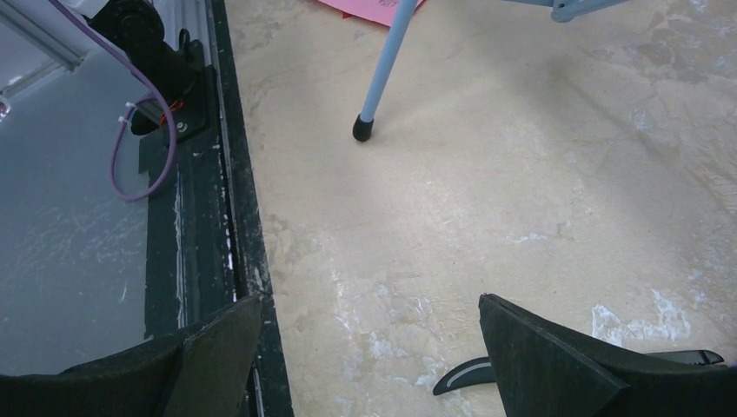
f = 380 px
Question: Depth estimate for the surface at [689, 263], please. Report lengths in millimetres.
Answer: about 254 mm

Question: Depth estimate for the surface at [596, 104], please. Report lengths in millimetres.
Answer: about 325 mm

Question: Depth estimate for the surface at [528, 155], please. Report lengths in millimetres.
Answer: about 329 mm

Question: Depth estimate for the surface at [61, 41], please. Report lengths in millimetres.
Answer: about 711 mm

Question: Depth estimate for the surface at [122, 120], please. Report lengths in millimetres.
Answer: about 573 mm

Question: Depth estimate for the surface at [295, 370], please. Report lengths in millimetres.
Answer: about 324 mm

Question: The surface at [336, 240]: more than 200 mm from the lens or not? (yes/no)
Answer: yes

